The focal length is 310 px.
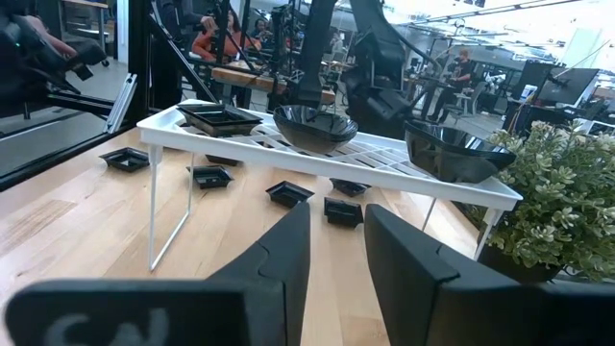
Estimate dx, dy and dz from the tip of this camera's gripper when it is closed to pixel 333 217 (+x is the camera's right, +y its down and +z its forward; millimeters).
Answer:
(28, 45, 350)

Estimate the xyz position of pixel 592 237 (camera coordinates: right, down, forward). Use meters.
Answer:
(0.254, 0.057, 0.276)

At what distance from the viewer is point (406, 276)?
71mm

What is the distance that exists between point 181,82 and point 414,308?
1.995 ft

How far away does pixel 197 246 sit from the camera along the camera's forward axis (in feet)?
1.121

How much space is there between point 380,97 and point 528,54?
4.158m

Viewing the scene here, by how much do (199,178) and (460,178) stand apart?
37.5 centimetres

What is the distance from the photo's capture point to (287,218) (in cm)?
9.1

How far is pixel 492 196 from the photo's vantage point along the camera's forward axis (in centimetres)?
26.7

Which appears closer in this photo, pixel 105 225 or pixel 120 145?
pixel 105 225

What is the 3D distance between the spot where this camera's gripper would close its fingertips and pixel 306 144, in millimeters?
167

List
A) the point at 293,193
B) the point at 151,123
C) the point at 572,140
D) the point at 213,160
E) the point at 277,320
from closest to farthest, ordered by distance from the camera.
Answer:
the point at 277,320, the point at 151,123, the point at 572,140, the point at 293,193, the point at 213,160

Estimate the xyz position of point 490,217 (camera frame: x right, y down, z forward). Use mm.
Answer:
(164, 39, 278)

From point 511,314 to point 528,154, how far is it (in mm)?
346

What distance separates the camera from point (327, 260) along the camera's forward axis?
36.7cm

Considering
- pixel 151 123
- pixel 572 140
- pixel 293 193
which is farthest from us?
pixel 293 193

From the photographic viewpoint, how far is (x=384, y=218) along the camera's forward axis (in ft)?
0.298

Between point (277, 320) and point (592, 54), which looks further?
point (592, 54)

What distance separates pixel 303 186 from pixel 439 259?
49.2cm

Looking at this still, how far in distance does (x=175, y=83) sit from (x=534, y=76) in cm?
426.5

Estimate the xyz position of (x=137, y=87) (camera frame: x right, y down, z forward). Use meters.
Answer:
(-0.309, -0.157, 0.564)

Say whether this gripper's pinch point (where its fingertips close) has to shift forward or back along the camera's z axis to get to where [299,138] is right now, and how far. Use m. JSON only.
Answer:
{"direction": "forward", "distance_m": 0.160}

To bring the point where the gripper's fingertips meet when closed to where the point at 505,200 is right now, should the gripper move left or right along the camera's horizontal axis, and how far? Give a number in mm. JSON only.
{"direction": "right", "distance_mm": 160}

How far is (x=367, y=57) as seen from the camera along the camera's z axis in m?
0.516

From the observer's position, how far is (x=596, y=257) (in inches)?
10.74

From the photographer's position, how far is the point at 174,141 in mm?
252

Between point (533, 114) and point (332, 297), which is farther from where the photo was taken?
point (533, 114)
